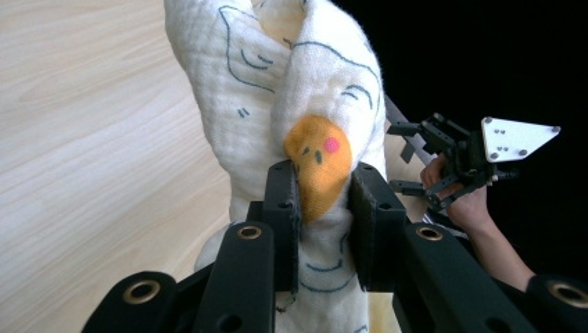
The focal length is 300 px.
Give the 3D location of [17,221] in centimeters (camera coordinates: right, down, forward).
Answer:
(-21.2, 4.2, 22.9)

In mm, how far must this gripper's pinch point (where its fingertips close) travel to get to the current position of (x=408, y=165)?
449

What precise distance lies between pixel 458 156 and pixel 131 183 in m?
0.380

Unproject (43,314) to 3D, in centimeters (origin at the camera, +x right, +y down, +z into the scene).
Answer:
(-18.3, 10.8, 21.9)

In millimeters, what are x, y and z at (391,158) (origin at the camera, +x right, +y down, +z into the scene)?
(163, -13, 503)

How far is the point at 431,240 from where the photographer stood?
6.9 centimetres

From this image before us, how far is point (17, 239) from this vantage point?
0.739 ft

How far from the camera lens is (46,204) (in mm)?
242

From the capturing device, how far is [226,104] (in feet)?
0.339

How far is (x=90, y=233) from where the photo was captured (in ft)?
0.820

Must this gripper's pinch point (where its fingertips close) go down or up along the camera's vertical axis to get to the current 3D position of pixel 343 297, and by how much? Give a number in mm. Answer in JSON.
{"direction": "down", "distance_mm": 31}

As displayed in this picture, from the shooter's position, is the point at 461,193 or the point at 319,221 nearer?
the point at 319,221

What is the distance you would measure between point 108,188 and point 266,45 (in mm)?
238

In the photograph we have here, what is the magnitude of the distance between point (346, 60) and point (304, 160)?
0.112 feet

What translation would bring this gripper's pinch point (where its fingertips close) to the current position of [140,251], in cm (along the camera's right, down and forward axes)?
(-14.5, 6.8, 15.1)

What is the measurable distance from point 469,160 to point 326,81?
14.01 inches

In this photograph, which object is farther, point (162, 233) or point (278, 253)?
point (162, 233)

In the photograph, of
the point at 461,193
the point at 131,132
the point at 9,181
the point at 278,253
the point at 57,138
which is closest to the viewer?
the point at 278,253

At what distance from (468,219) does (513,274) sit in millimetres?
105

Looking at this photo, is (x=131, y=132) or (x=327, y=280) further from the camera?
(x=131, y=132)

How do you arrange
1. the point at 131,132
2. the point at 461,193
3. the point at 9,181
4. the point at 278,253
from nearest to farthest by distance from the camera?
the point at 278,253, the point at 9,181, the point at 131,132, the point at 461,193

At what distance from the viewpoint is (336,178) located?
9.2 cm

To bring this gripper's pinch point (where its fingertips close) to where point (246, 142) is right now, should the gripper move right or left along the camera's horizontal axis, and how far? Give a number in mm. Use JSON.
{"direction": "left", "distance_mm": 26}

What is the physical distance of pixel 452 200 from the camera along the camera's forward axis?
0.376 meters

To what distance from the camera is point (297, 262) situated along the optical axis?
0.084 metres

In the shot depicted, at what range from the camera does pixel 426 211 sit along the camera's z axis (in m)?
0.502

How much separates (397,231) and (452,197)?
34.4 cm
